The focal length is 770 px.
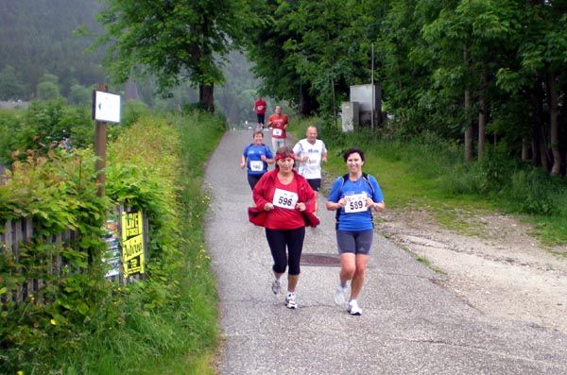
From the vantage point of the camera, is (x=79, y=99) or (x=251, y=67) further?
(x=251, y=67)

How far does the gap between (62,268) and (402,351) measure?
10.2 feet

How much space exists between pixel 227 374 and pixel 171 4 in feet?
103

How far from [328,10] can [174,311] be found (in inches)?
1005

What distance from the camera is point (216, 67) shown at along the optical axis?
123ft

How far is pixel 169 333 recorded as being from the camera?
6535 millimetres

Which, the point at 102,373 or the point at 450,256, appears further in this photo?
the point at 450,256

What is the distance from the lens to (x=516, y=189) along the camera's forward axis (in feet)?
57.5

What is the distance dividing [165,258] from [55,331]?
2237mm

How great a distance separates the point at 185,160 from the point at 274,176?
392 inches

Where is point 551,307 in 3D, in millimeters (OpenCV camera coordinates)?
(3228, 1446, 9312)

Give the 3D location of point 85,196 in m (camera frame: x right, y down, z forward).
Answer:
(-1.49, 0.07, 5.80)

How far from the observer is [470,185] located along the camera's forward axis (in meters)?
18.5

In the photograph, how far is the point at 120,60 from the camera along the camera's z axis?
121 feet

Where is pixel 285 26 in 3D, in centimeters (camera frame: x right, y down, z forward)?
(11, -769, 3700)

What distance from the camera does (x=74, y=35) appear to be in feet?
133

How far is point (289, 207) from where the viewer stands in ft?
26.8

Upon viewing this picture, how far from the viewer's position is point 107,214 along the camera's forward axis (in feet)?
20.6

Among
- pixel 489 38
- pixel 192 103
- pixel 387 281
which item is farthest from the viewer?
pixel 192 103

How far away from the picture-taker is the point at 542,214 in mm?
16250

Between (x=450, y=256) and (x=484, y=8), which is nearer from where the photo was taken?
(x=450, y=256)

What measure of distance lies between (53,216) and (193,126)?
78.8ft

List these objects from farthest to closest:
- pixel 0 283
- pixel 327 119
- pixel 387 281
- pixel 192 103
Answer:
1. pixel 192 103
2. pixel 327 119
3. pixel 387 281
4. pixel 0 283
